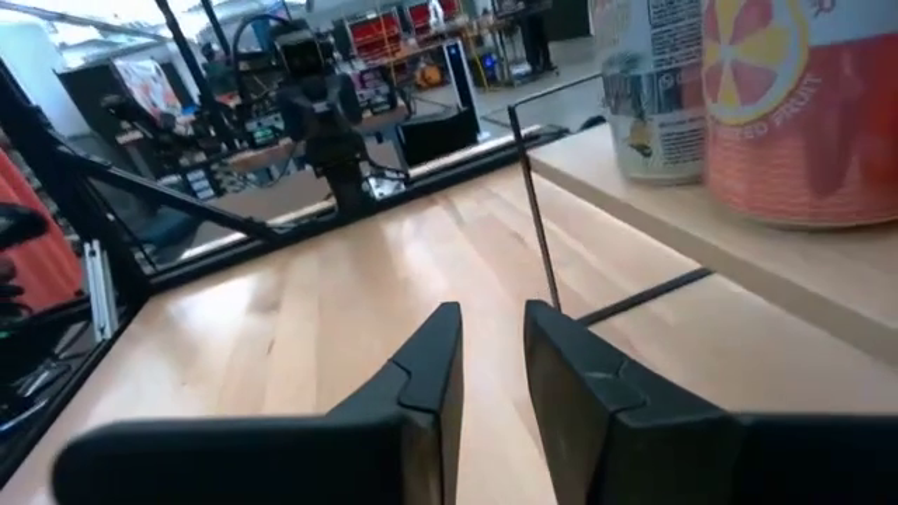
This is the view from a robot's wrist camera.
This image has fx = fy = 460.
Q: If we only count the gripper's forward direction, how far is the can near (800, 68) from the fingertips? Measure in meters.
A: 0.022m
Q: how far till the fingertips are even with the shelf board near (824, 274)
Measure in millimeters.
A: 15mm
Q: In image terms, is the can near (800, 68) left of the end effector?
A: no
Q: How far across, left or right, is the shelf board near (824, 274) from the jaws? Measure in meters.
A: right 0.089m
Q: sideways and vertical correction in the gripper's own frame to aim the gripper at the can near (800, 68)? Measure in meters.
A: right 0.074m, up 0.059m
